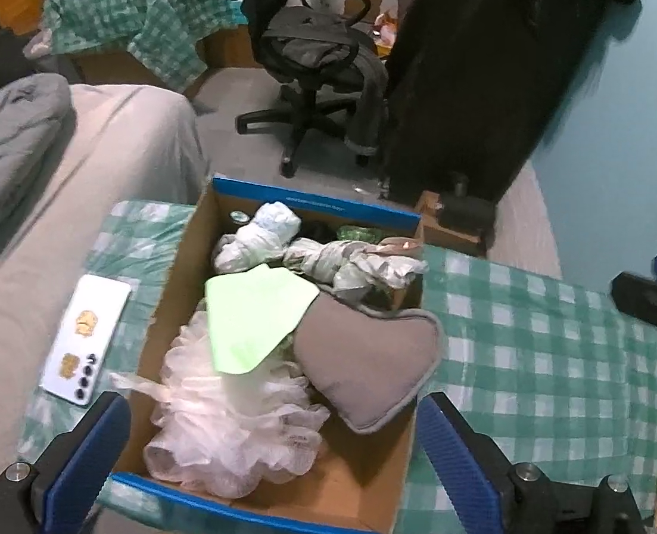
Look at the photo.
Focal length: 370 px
The 3D distance between the point at column 402, row 471 and the point at column 144, row 92 comes to 48.1 inches.
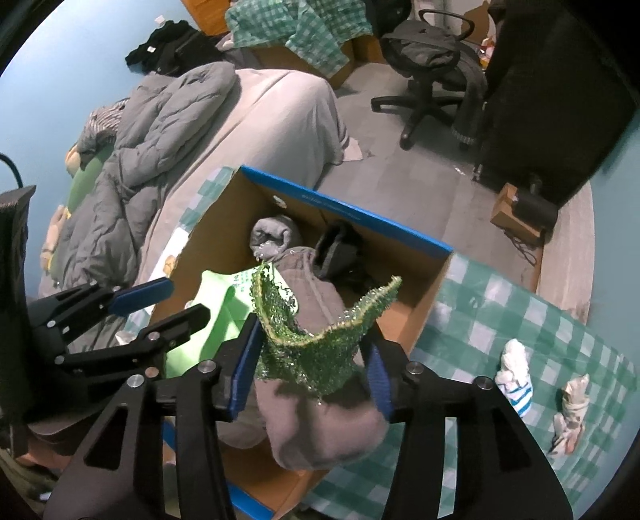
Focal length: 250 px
The 3D distance between the point at column 263, row 155 and the point at column 397, row 252 comes to 28.4 inches.
